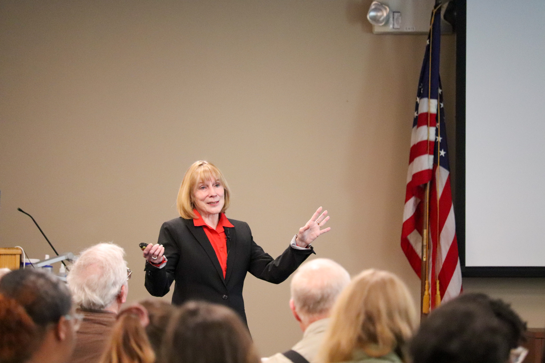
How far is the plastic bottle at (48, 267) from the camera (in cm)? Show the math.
Endpoints: (47, 254), (47, 272)
Real span ≈ 7.8 cm
Apparent span = 272 - 254 = 18 px
Focal length ≈ 2050 px
Distance = focal length · real span / apparent span = 2050 · 7.8 / 18 = 888.3 cm
